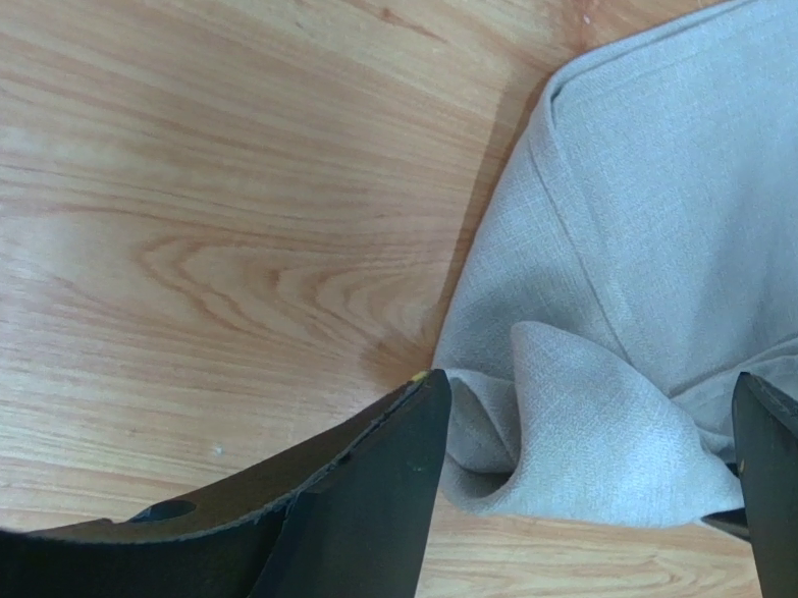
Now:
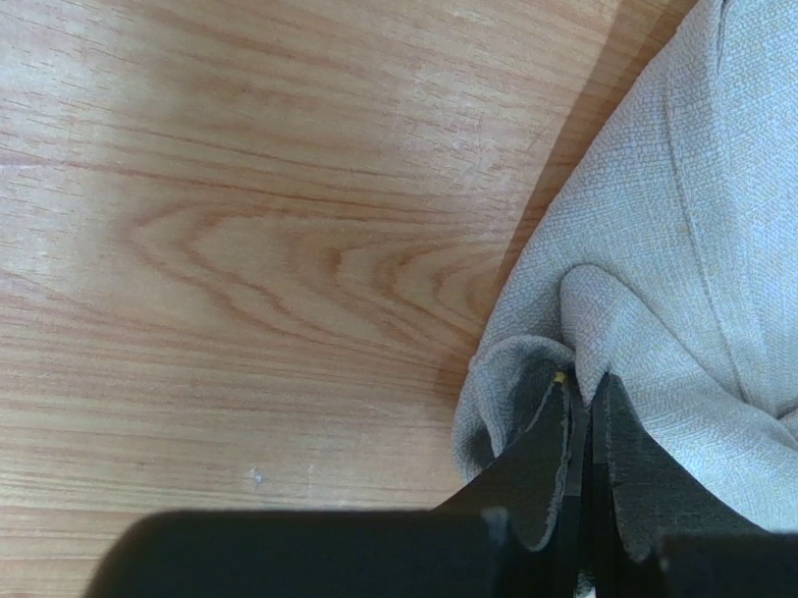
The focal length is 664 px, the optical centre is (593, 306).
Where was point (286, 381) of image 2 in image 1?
[241, 368]
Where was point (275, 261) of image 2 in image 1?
[234, 277]
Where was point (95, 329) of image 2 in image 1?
[113, 321]
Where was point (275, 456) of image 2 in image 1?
[231, 432]
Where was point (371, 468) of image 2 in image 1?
hidden
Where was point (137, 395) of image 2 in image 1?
[135, 374]
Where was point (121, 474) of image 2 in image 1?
[118, 439]
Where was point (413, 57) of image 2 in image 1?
[321, 147]
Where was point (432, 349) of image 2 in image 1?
[346, 348]
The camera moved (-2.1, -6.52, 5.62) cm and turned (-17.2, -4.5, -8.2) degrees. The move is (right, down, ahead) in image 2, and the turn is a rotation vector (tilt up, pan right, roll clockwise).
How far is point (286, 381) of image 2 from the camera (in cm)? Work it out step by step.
Match in image 1: (241, 368)
Lens distortion: small
Corrected for the turn = (241, 368) rotated by (17.2, 4.5, 8.2) degrees = (306, 121)
Shift in y = 121 - 381 = -260 px
Pixels from centre = 121 - 306 = -185 px
Depth = (focal length * move down - pixels from centre * move ahead) / shift = (664 * (-6.52) - (-185) * 5.62) / (-260) = (-4329.28 - (-1039.7)) / (-260) = -3289.58 / (-260) = 12.7 cm
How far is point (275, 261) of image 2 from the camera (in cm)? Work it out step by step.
Match in image 1: (234, 277)
Lens distortion: small
Corrected for the turn = (234, 277) rotated by (17.2, 4.5, 8.2) degrees = (299, 24)
Shift in y = 24 - 261 = -237 px
Pixels from centre = 24 - 306 = -282 px
Depth = (focal length * move down - pixels from centre * move ahead) / shift = (664 * (-6.52) - (-282) * 5.62) / (-237) = (-4329.28 - (-1584.84)) / (-237) = -2744.44 / (-237) = 11.6 cm
